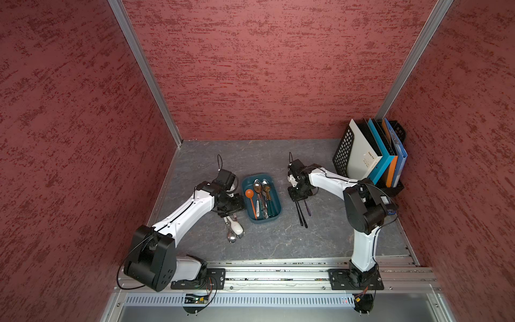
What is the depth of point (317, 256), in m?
0.81
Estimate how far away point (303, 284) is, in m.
0.75
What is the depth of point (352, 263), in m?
0.67
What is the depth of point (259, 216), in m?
0.91
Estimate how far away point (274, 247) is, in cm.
83.3
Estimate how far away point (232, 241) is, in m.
0.85
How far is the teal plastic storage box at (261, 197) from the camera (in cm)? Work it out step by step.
True size ≈ 23.8 cm
Endpoints: (256, 173), (266, 221)
Size in pixels = √((266 - 256)² + (221 - 173)²) = 49 px
Focal length ≈ 190 px
Depth = focal length × true size / size in pixels = 190 × 23.8 / 49 = 92.3 cm
